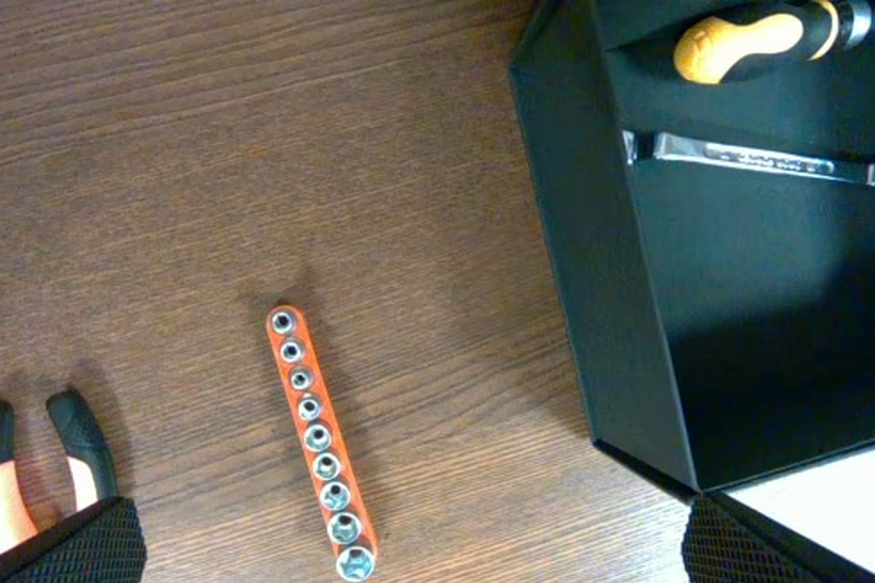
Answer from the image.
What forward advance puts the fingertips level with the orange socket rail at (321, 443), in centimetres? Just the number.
12
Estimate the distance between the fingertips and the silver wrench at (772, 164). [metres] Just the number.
0.26
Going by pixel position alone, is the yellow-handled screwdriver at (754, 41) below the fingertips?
no
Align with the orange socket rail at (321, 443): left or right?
left
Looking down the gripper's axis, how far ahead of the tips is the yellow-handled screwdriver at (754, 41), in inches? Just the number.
8
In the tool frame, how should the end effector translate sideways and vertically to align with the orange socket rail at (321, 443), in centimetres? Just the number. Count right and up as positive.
(-4, -8)
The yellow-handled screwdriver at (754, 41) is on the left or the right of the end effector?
right
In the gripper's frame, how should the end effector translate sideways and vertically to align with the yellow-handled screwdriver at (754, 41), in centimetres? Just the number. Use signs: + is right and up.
(14, 7)
